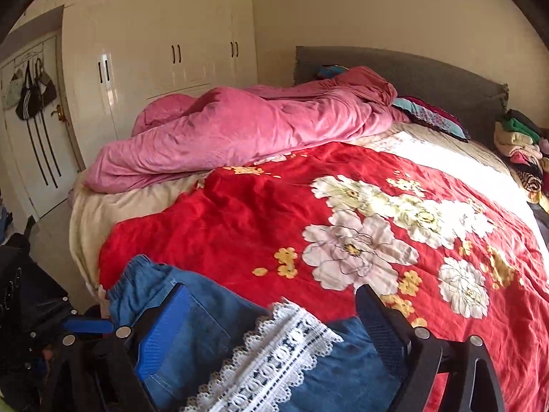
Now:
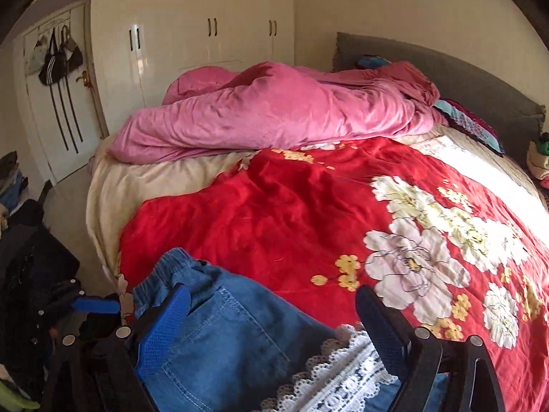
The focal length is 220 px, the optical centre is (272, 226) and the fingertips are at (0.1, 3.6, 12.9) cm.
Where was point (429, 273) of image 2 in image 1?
[371, 255]
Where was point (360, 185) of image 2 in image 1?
[300, 187]
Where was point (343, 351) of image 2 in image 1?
[270, 323]
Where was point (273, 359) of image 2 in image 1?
[217, 338]
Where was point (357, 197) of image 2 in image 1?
[297, 198]
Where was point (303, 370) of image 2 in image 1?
[241, 345]
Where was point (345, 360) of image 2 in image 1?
[273, 331]
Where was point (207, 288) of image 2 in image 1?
[161, 281]
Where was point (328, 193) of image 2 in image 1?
[271, 198]
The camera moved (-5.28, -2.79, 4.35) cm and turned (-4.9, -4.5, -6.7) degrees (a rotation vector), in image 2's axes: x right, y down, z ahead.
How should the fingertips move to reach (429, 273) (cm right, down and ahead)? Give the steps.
Same point in image 1: (371, 255)
Lens distortion: too large to triangulate
Depth by eye ≈ 23.3 cm
Right of the camera ≈ 20.9 cm
Down from the camera ≈ 6.2 cm
Offset = (right, down, depth) - fingertips = (20.9, 6.2, 23.3) - (0.1, 3.6, 12.9) = (20.8, 2.6, 10.4) cm
Is that point where the fingertips would close? no
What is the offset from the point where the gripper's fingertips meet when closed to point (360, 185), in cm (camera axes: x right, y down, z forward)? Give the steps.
Same point in image 1: (300, 187)
Lens distortion: too large to triangulate
Depth by eye ≈ 33.4 cm
Right of the camera ≈ 14.3 cm
Down from the camera ≈ -6.8 cm
Offset = (right, down, depth) - fingertips = (14.3, -6.8, 33.4) - (0.1, 3.6, 12.9) = (14.2, -10.4, 20.5) cm
Is that point where the fingertips would close? no
